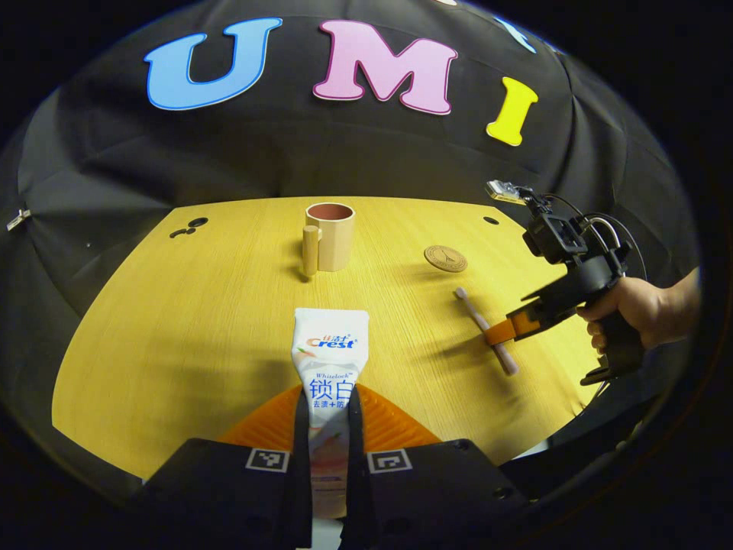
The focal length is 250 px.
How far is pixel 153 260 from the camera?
347 mm

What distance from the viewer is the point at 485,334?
32.8 cm

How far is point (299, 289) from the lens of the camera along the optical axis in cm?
35.5

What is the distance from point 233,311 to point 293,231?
25.1 cm

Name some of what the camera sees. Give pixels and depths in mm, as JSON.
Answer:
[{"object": "toothbrush", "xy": [485, 328], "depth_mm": 335}, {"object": "yellow wood-grain desktop", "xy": [204, 321], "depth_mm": 274}, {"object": "stubby side handle", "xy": [311, 252], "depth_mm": 338}]

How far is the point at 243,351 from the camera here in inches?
9.95

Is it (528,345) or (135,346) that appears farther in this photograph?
(528,345)

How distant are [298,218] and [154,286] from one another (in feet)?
1.159

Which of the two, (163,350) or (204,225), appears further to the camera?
(204,225)

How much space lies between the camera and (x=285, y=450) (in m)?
0.065

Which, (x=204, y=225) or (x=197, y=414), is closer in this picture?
(x=197, y=414)

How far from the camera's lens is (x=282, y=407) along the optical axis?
0.100 meters

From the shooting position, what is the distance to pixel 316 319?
147 mm

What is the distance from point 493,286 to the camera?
0.429 meters

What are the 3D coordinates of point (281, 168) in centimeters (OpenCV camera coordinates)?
(-20.5, -30.9, 53.6)

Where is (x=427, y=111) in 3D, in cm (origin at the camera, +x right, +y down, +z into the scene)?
(17.4, -46.4, 47.5)

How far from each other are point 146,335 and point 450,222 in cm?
71.7

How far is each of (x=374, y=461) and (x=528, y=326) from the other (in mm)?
269
